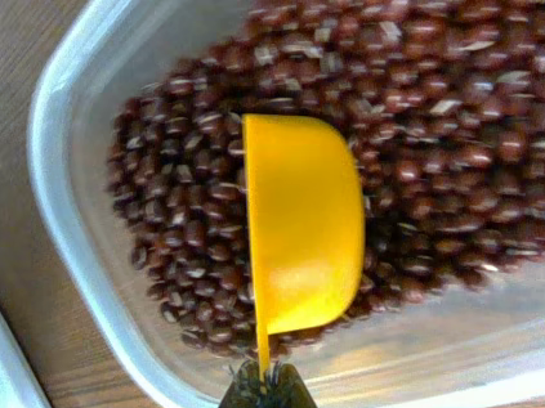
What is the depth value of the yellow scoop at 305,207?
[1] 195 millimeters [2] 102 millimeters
[2] 102 millimeters
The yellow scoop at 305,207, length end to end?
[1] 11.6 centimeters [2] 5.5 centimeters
[2] 5.5 centimeters
